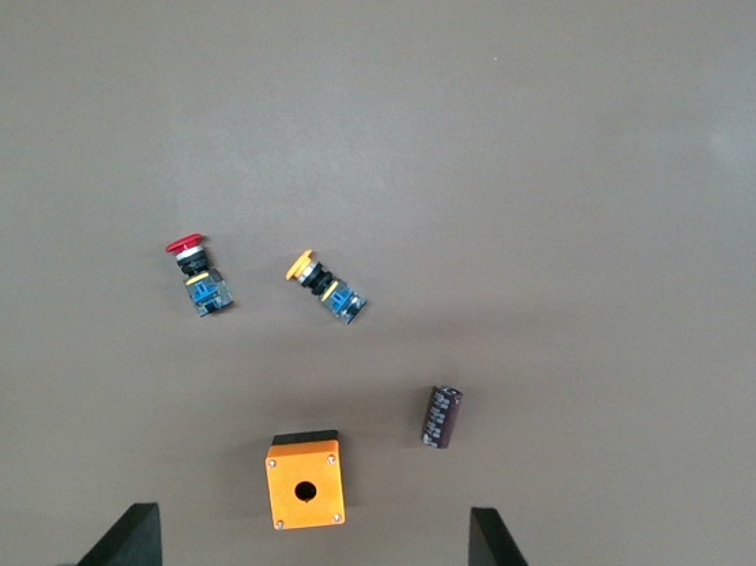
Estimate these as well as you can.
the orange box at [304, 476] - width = 71 mm
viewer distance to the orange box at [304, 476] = 518 mm
